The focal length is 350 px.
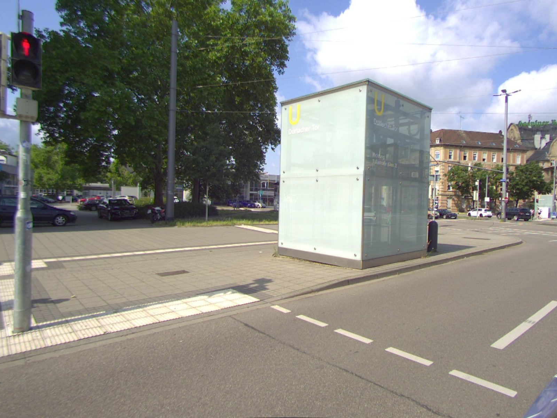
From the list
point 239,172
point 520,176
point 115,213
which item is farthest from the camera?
point 520,176

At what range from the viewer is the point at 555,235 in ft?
69.1

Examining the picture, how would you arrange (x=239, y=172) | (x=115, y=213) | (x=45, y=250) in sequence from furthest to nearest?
1. (x=239, y=172)
2. (x=115, y=213)
3. (x=45, y=250)

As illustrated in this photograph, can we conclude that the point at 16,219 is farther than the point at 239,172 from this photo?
No

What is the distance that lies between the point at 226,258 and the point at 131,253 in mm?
2757

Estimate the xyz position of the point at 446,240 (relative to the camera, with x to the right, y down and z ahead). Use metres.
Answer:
(7.56, 1.35, 15.34)

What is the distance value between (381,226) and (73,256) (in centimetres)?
788

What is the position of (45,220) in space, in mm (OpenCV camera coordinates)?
(-11578, 537, 17552)

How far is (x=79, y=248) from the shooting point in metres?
10.3

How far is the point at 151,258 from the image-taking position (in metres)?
9.25

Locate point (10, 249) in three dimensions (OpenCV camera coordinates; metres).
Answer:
(-7.38, 1.08, 9.75)

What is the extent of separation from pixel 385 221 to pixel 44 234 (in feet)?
39.6

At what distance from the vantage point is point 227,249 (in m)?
10.9

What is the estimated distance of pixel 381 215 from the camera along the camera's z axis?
820cm

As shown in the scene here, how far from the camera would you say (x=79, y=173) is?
32.2 meters

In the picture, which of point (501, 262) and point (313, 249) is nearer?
point (313, 249)

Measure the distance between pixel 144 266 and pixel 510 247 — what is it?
45.2 feet

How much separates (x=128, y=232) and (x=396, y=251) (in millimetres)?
10718

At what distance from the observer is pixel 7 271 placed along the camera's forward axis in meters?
7.43

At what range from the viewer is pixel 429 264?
896 cm

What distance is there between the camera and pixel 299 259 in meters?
8.86

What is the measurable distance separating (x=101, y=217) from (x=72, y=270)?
1856 centimetres

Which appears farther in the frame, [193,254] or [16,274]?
[193,254]
